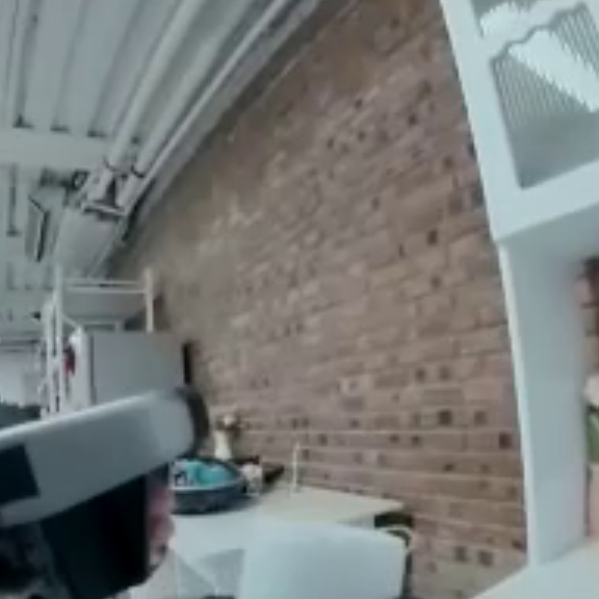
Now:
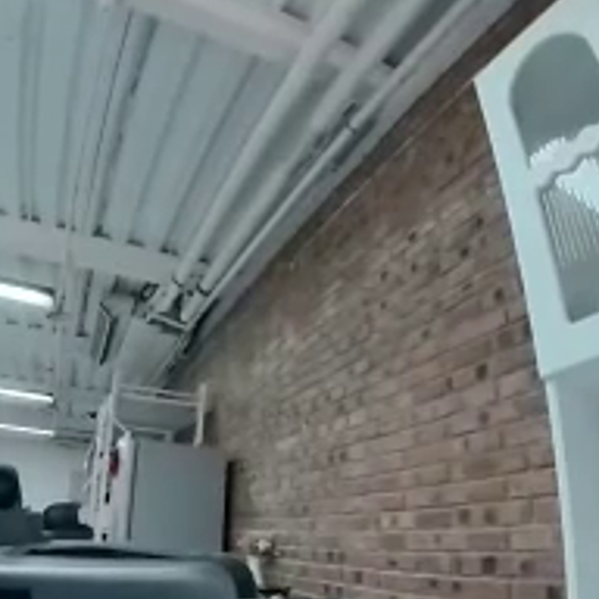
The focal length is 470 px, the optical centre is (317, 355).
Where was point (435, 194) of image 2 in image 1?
[380, 60]
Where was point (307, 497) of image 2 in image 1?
[266, 370]
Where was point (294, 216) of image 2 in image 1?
[230, 88]
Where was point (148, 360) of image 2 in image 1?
[86, 251]
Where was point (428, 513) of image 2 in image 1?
[386, 374]
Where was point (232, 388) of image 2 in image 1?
[178, 270]
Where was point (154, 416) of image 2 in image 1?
[101, 307]
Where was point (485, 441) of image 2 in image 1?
[437, 303]
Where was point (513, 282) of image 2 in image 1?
[462, 148]
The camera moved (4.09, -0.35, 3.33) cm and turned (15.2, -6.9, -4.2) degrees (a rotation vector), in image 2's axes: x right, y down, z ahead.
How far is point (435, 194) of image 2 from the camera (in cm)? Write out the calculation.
In image 1: (380, 60)
Lens distortion: too large to triangulate
Depth by eye ≈ 151.2 cm
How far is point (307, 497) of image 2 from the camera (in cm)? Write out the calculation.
In image 1: (266, 370)
Lens distortion: small
With the camera's turn undone = (266, 370) rotated by (-15.2, 6.9, 4.2) degrees = (316, 497)
Shift in x = 316 − 307 = 9 px, too small to triangulate
Depth by eye ≈ 188.5 cm
